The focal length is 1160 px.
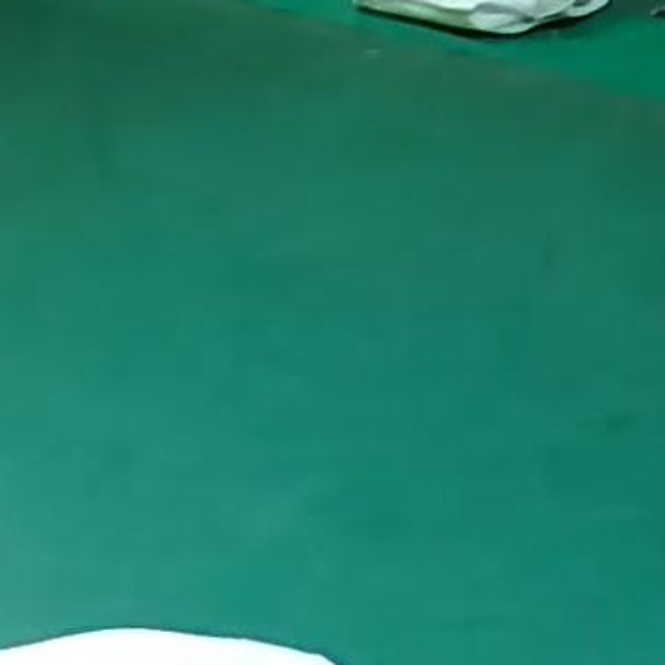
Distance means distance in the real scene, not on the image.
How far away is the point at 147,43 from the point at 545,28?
205 mm

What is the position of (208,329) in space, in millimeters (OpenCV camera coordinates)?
(-47, -1, 443)

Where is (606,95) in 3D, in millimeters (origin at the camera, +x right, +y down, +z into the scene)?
(127, -110, 548)

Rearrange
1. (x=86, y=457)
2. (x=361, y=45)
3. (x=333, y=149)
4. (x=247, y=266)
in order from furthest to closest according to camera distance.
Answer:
1. (x=361, y=45)
2. (x=333, y=149)
3. (x=247, y=266)
4. (x=86, y=457)

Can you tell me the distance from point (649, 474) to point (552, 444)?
0.033 meters

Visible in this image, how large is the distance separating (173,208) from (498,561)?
0.209 m

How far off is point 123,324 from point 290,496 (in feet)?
0.348

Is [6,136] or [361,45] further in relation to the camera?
[361,45]

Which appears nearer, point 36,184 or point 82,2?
point 36,184

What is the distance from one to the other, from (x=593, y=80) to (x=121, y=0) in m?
0.253

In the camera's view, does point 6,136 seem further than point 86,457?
Yes

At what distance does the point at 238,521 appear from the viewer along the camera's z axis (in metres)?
0.380

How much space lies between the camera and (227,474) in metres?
0.394

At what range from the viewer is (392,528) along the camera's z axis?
0.380 meters

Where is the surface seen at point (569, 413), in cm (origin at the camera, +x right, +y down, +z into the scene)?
(8.2, 2.8, 41.5)

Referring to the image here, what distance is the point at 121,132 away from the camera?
52.8 cm

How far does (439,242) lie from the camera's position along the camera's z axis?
18.62 inches

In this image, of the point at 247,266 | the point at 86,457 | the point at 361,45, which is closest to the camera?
the point at 86,457

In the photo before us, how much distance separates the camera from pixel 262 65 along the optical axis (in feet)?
1.903

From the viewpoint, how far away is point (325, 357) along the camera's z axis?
430mm

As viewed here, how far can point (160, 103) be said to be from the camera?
55.3 cm

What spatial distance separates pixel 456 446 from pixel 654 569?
0.075m

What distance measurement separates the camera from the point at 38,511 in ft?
1.258
